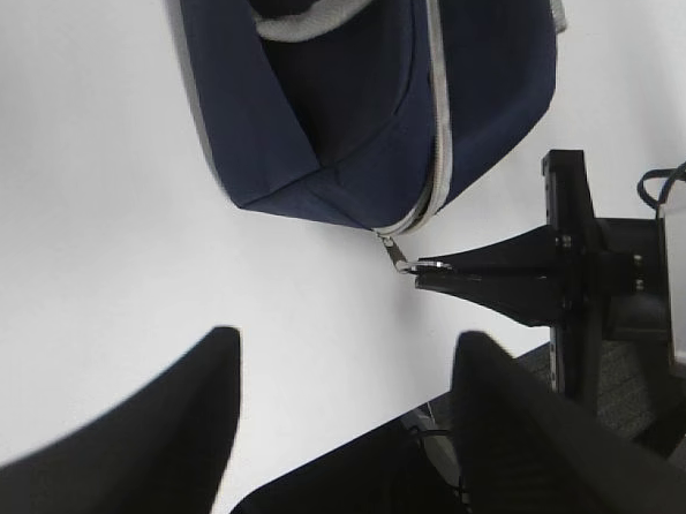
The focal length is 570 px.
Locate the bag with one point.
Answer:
[367, 101]

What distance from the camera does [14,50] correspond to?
358mm

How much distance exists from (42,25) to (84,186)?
106 mm

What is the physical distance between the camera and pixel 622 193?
535 millimetres

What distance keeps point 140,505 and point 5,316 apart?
339 millimetres

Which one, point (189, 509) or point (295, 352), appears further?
point (295, 352)

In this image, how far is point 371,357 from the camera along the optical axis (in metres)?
0.435

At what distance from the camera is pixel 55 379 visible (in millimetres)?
357

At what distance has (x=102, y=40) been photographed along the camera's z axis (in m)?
0.377

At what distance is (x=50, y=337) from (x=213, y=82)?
188mm

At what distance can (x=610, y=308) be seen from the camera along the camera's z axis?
24.7 cm

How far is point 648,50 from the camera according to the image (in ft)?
1.832

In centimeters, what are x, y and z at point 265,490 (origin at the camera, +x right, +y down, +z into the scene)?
(-6.0, 18.2, 45.0)

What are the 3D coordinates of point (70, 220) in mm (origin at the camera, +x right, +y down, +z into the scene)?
(-174, -23, 365)

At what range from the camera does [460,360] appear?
4.50 inches

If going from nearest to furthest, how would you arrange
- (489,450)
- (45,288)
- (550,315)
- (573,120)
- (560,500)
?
(560,500)
(489,450)
(550,315)
(45,288)
(573,120)

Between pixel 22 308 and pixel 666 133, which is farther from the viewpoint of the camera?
pixel 666 133

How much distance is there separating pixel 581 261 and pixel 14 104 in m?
0.343

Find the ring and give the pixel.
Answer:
(430, 264)
